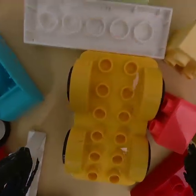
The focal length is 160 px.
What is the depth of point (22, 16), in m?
0.12
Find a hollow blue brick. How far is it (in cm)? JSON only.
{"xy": [13, 88], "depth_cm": 10.7}
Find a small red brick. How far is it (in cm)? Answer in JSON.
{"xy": [182, 126], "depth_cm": 10.4}
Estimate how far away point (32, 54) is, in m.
0.13
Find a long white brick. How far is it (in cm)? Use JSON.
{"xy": [94, 12], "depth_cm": 10.5}
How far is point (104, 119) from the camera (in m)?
0.11
